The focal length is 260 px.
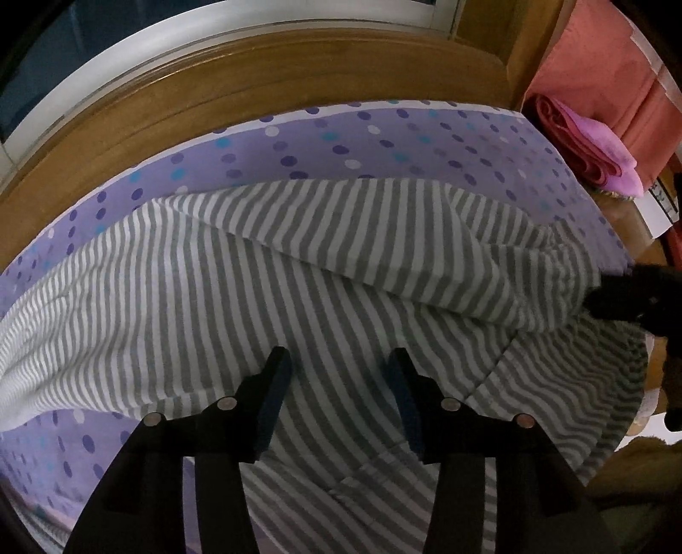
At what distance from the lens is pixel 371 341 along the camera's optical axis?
0.401 feet

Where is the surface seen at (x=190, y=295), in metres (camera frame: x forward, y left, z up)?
(0.124, 0.081, -0.004)

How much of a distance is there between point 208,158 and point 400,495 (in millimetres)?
258

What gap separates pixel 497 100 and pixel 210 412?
459mm

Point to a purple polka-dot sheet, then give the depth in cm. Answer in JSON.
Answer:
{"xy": [362, 141], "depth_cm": 18.9}

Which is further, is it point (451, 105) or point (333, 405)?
point (451, 105)

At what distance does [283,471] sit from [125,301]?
0.129 m

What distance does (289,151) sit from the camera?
17.9 centimetres

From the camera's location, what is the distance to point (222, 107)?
173mm

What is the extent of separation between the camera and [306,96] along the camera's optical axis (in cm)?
19.8

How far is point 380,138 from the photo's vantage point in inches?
7.58

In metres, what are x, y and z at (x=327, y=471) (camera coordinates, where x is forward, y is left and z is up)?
(0.098, 0.006, -0.083)

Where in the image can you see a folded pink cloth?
(588,149)

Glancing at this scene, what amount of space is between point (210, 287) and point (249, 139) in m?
0.136

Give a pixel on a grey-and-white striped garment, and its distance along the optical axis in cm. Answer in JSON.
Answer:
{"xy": [256, 298], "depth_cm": 12.6}

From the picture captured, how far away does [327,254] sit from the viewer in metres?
0.133

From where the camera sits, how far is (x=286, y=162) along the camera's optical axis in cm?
17.3

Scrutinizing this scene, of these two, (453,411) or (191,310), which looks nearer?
(453,411)

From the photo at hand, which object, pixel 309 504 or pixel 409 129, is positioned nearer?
pixel 309 504

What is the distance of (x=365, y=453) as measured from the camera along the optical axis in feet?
0.335
